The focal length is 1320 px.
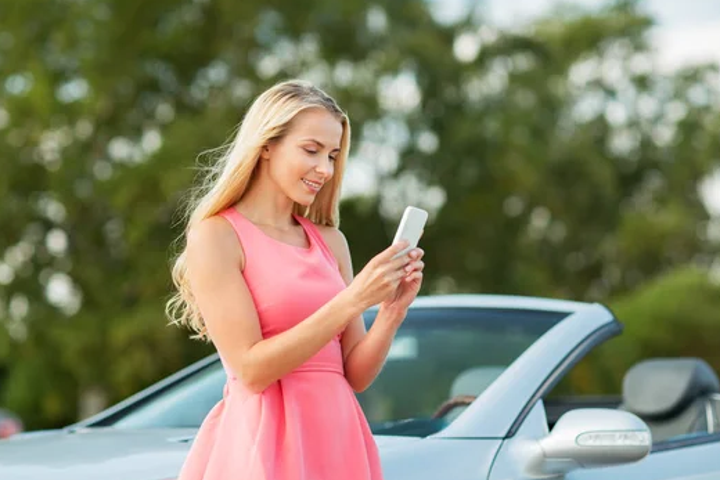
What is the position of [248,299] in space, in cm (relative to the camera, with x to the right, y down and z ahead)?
(-22, 12, 258)

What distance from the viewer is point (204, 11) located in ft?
71.3

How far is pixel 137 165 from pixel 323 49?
3617 mm

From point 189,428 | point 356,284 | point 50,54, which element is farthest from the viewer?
point 50,54

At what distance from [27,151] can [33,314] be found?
8.57ft

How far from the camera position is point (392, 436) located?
357 cm

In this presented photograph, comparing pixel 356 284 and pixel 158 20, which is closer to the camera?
pixel 356 284

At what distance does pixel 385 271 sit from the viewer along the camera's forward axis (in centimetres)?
244

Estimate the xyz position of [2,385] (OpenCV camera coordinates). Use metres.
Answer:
(-7.64, 3.10, 28.15)

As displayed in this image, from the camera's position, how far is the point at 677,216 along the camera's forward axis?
37.1 meters

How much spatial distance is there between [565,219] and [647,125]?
38.8ft

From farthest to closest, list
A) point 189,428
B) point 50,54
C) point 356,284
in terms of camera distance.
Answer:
point 50,54, point 189,428, point 356,284

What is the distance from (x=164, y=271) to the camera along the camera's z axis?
19830 mm

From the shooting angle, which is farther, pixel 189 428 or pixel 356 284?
pixel 189 428

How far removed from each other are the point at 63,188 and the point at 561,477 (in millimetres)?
17642

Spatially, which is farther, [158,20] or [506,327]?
[158,20]

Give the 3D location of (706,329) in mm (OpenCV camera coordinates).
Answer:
(4565, 1185, 17445)

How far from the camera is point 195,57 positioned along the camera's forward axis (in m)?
21.6

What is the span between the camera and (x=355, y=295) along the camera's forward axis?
7.98ft

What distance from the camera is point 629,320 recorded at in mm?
17310

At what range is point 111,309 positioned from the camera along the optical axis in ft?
68.5

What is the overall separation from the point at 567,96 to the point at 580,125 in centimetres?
114

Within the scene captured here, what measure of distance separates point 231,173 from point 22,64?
61.4 feet
